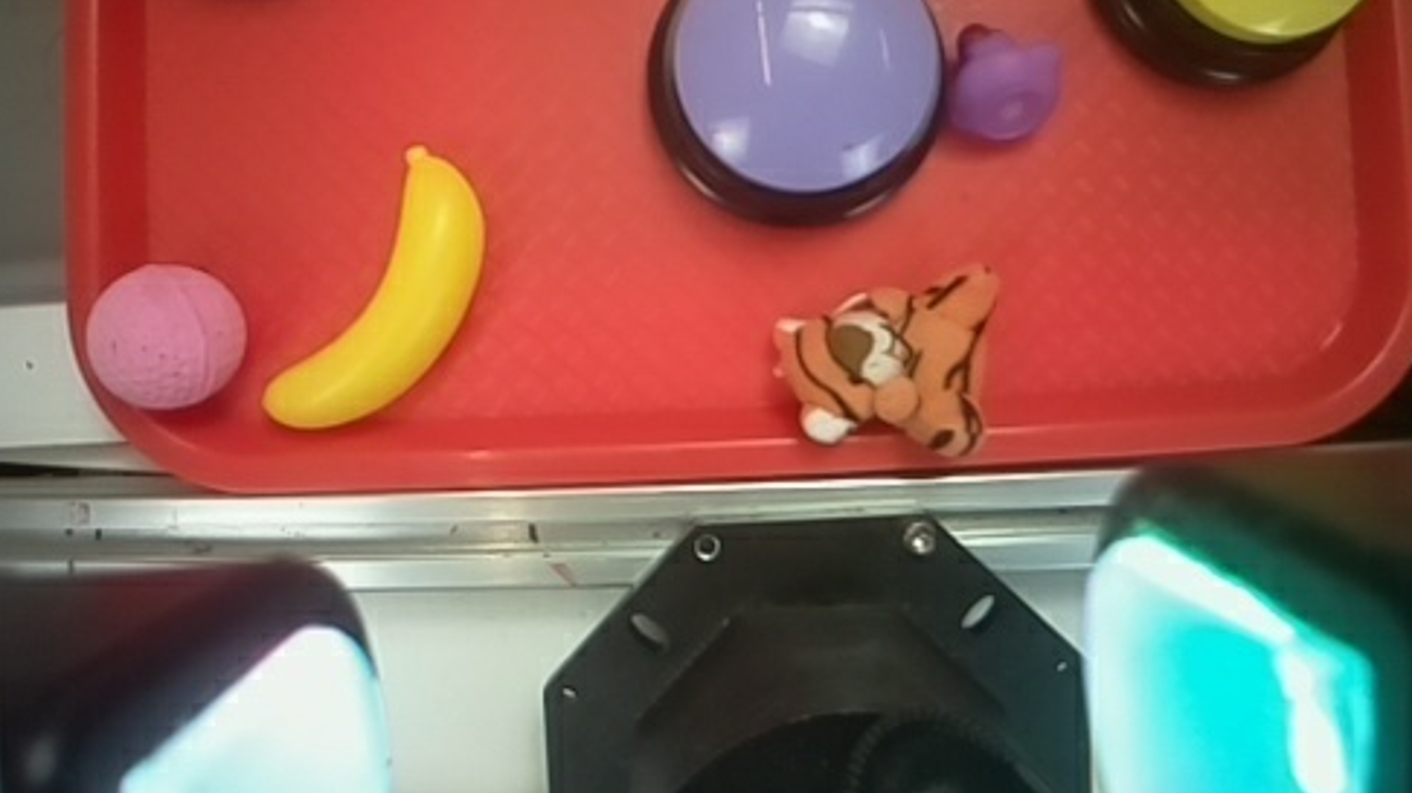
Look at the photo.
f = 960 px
The pink textured ball at [164, 332] gets reached by a sideways scan starting at the image centre if the scan goes which way, left or right?
A. left
B. right
=> A
After a quarter turn clockwise of the image, which of the small purple toy at [1006, 82] or the smooth yellow toy banana at [390, 297] lies closer to the left edge?
A. the smooth yellow toy banana
B. the small purple toy
=> A
Turn this picture upside down. Is the small purple toy at [1006, 82] then on the right or left of the smooth yellow toy banana at [390, 297]?
A. left
B. right
=> A
For a person standing opposite the camera and facing it, which side of the smooth yellow toy banana at [390, 297] is the pink textured ball at [164, 332] on from their point of view, right or left?
A. left
B. right
=> B
